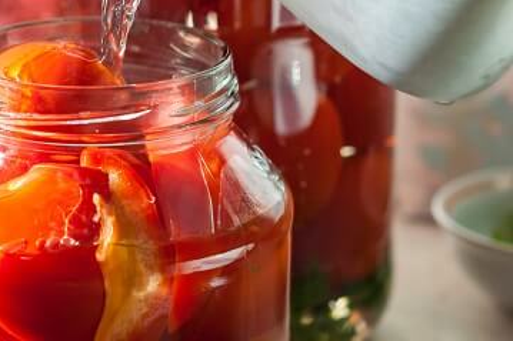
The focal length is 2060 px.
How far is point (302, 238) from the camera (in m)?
0.76
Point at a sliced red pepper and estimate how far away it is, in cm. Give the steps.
Location: (189, 220)
Opposite edges: (189, 320), (190, 147)
Apparent span = sqrt((190 - 189)^2 + (320 - 147)^2) = 173 px
Physical span ≈ 5.1 cm
Depth = focal length * physical span / apparent span = 2060 * 5.1 / 173 = 60.7 cm
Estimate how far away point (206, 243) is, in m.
0.60
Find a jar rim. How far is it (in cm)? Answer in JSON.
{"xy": [100, 103], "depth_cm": 60.8}
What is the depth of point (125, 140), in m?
0.61
